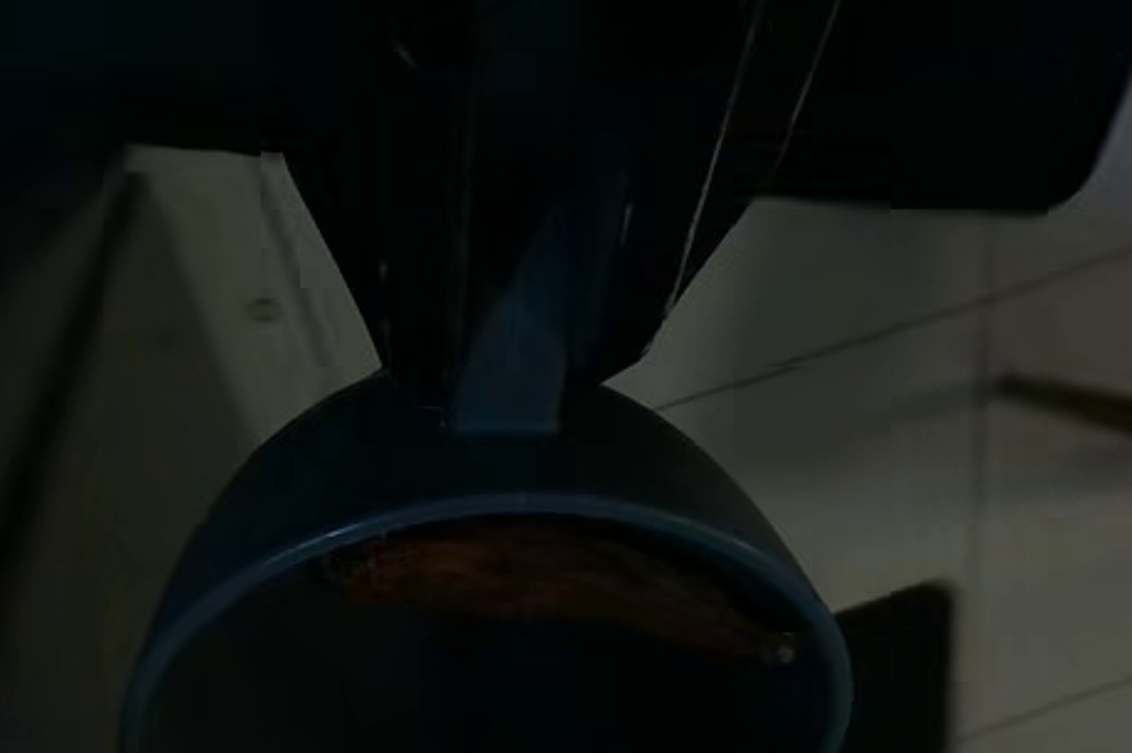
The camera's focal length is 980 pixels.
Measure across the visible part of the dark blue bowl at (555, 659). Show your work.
Physical span ~ 7.8 cm
Edge pixels: (147, 633), (849, 679)
Apparent span = sqrt((849 - 147)**2 + (679 - 633)**2) = 704 px
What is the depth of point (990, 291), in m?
0.873
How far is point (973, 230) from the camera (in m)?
0.838
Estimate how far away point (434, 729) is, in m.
0.166
